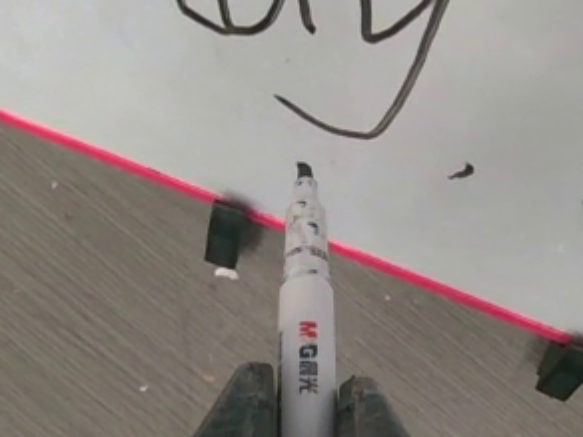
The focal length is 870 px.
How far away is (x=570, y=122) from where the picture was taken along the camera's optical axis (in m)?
0.24

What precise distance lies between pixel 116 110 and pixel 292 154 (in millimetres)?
67

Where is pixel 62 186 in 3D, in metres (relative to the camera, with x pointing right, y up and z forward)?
(-0.097, 0.013, 0.376)

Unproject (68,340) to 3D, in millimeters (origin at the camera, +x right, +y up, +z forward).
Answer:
(-97, -54, 379)

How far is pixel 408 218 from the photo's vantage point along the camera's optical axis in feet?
0.99

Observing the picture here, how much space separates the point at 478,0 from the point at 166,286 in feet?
0.64

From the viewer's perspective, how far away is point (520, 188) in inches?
10.71

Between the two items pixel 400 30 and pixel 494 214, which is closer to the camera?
pixel 400 30

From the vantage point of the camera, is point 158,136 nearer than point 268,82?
No

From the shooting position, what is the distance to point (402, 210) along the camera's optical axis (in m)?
0.30

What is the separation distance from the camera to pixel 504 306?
1.047 feet

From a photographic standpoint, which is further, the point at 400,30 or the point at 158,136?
the point at 158,136

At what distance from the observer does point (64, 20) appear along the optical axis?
29.2 centimetres

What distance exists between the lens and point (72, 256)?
376mm

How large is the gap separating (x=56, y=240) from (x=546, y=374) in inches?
8.32

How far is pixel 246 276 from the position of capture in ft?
1.20

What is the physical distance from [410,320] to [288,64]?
13.2 centimetres
